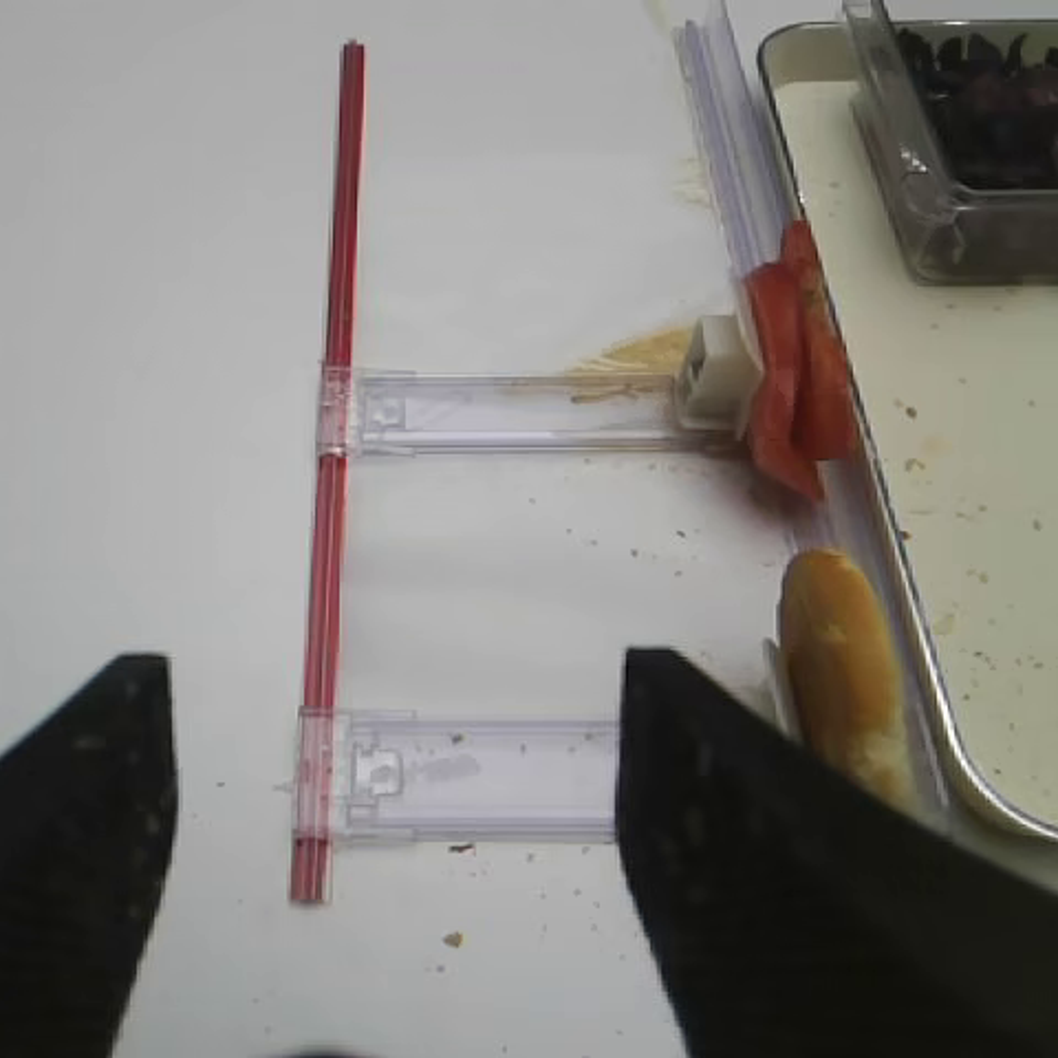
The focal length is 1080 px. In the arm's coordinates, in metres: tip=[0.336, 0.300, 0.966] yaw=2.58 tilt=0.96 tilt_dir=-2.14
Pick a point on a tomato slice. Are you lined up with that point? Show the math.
Tomato slice: at (772, 287)
Spot straight below the gripper: (382, 1007)
Error right in the picture ≈ 0.135 m
Error up in the picture ≈ 0.215 m
Picture right, in the arm's axes = (cos(yaw), sin(yaw)) = (cos(2.58), sin(2.58)) = (-0.846, 0.533)
Picture up, in the arm's axes = (-sin(yaw), cos(yaw)) = (-0.533, -0.846)
Move = error right × picture right + error up × picture up = 0.135 × (-0.846, 0.533) + 0.215 × (-0.533, -0.846) = (-0.229, -0.110) m
New position = tip + move = (0.336, 0.300) + (-0.229, -0.110) = (0.107, 0.190) m
Length of the move = √((-0.229)² + (-0.110)²) = 0.254 m
Lined up (within 0.02 m)? 0.254 ≥ 0.02, so no
